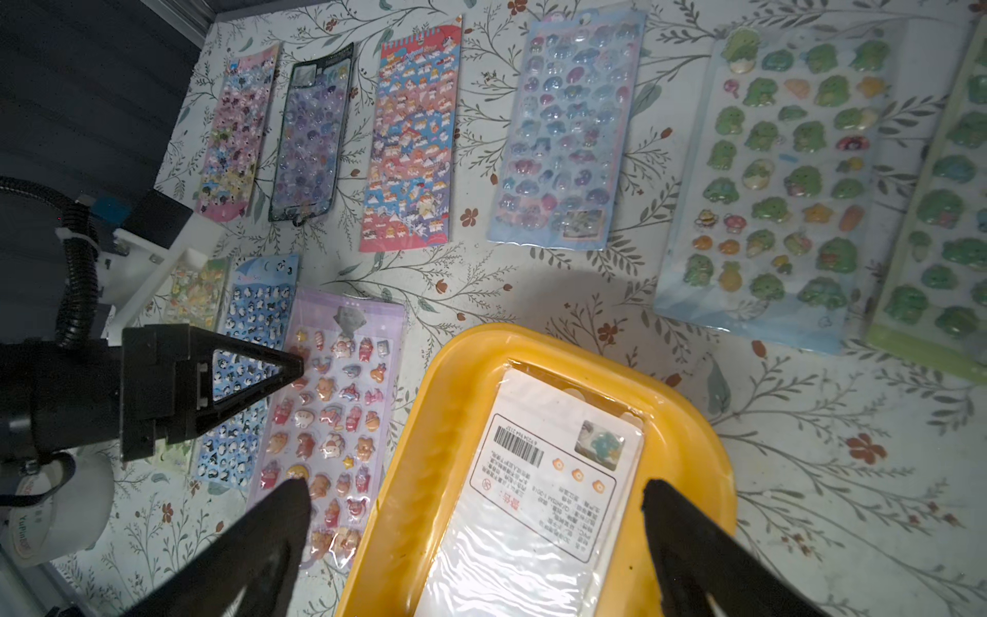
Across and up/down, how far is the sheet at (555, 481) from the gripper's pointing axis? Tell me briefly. Go 1.9 in to the right and 4.3 in down.
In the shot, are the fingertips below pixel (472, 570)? No.
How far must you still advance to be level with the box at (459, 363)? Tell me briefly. Still 4.7 in.
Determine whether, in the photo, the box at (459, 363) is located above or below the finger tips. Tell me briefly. In the photo, the box at (459, 363) is above the finger tips.
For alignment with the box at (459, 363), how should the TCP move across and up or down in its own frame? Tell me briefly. You'd move 0.5 in to the left and 1.7 in down.
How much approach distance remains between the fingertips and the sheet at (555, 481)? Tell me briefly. About 3.6 in along the axis.
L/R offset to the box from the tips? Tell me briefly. It comes to 0.5 in to the left.
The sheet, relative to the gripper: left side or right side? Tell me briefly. right
